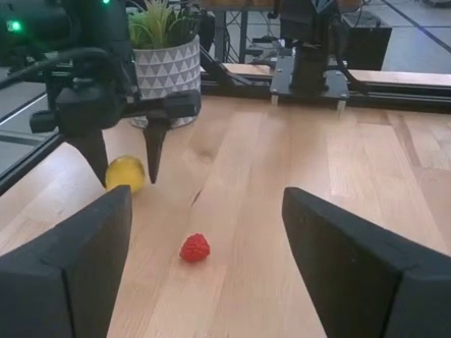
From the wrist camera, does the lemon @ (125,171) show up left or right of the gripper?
Left.

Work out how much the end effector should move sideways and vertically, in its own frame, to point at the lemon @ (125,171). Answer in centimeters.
6.9cm left / 9.3cm down.

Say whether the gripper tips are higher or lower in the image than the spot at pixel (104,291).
Higher.

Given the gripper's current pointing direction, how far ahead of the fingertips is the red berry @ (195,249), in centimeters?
About 15.0cm.

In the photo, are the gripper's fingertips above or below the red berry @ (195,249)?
Above.

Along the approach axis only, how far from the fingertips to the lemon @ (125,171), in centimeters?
About 23.8cm.

